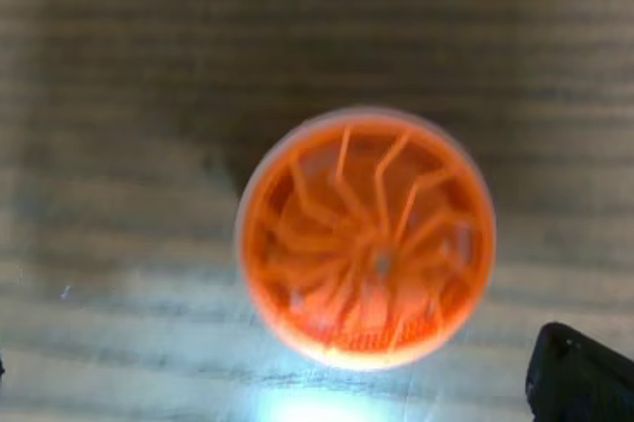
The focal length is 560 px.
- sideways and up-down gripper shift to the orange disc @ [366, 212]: right 2.2 centimeters / up 1.5 centimeters
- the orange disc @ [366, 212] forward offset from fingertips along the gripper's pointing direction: 2.1 centimeters
